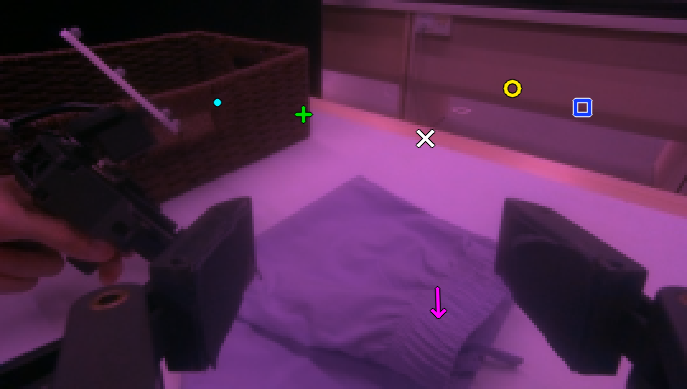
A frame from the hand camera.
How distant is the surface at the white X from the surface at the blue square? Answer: 1213 millimetres
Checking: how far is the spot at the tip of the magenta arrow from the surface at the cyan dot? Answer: 312 millimetres
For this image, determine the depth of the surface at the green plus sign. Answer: 493 millimetres
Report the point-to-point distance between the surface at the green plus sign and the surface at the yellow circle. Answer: 1342 millimetres
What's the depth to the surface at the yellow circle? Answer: 1520 millimetres
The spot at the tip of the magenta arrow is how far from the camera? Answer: 200 millimetres
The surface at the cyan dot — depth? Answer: 381 millimetres
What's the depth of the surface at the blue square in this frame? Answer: 1407 millimetres
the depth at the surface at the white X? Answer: 563 millimetres
